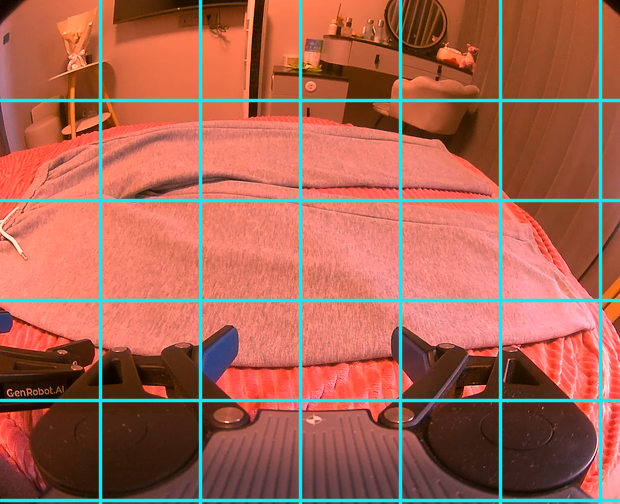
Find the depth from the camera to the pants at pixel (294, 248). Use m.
It's roughly 0.344 m from the lens.
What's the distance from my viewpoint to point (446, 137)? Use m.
Depth: 1.503 m.
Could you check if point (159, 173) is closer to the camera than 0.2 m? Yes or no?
No
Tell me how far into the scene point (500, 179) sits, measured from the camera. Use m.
Around 1.247 m.
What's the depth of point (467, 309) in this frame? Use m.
About 0.309 m from the camera.
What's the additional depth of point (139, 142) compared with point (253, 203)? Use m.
The gap is 0.095 m.
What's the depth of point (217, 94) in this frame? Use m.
About 1.641 m from the camera.
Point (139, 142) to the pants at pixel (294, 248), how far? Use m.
Estimated: 0.428 m.
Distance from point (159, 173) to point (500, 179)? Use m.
Just about 1.507 m.
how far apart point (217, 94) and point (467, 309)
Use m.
approx 1.970 m
